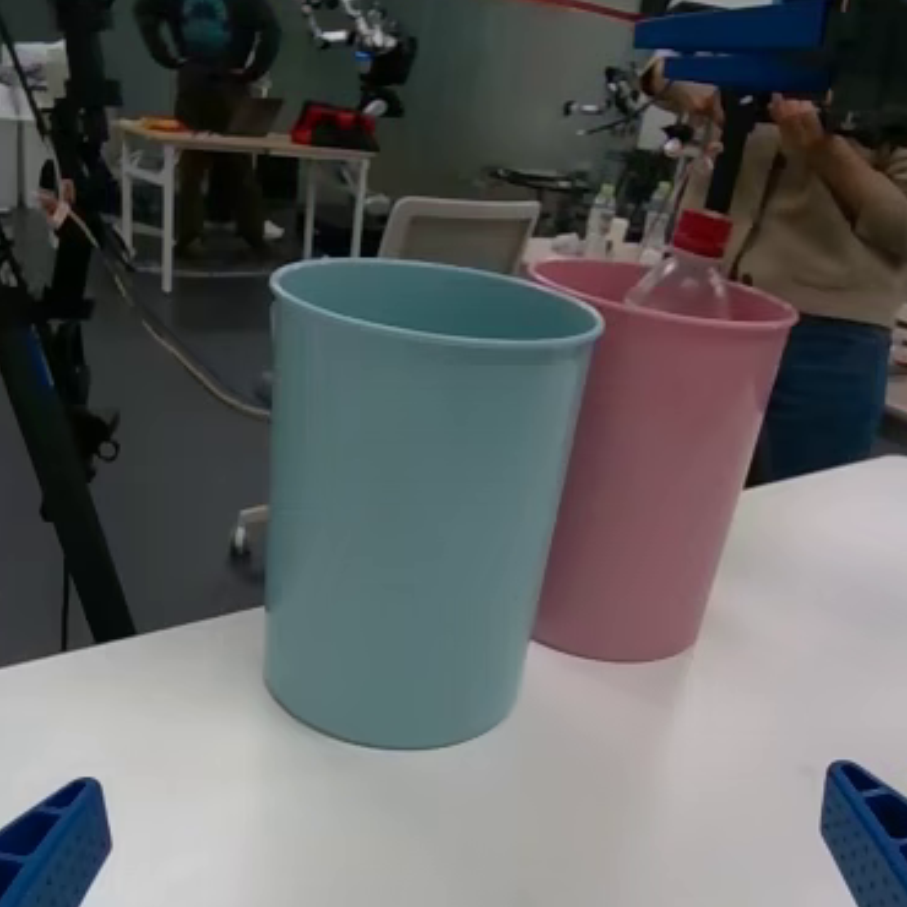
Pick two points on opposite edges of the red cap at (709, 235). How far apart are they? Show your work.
True size ≈ 2.8 cm
Edge pixels: (677, 227), (727, 240)
Size in the image = √((727 - 677)² + (240 - 227)²) = 52 px
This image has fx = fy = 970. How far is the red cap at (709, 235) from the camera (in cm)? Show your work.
Distance from the camera = focal length × true size / size in the image = 970 × 2.8 / 52 = 52.2 cm
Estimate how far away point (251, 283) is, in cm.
471.5
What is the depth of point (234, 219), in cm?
472.6
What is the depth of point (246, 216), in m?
4.694
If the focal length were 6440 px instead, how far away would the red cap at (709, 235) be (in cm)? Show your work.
Distance from the camera = focal length × true size / size in the image = 6440 × 2.8 / 52 = 346.8 cm
